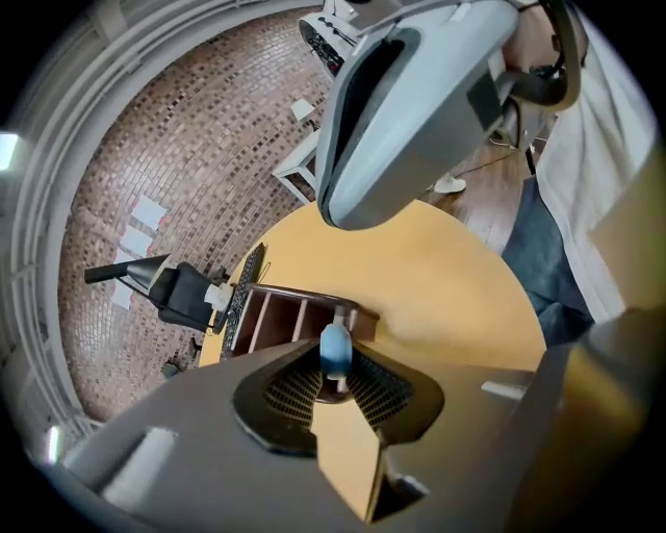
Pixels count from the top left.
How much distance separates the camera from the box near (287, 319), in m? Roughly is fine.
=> 0.21
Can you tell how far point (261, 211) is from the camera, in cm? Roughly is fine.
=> 151
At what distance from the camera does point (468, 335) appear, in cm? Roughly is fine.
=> 13
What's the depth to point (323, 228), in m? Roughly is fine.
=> 0.39
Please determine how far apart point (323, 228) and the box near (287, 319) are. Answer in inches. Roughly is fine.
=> 10
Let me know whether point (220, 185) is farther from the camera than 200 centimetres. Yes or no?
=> No
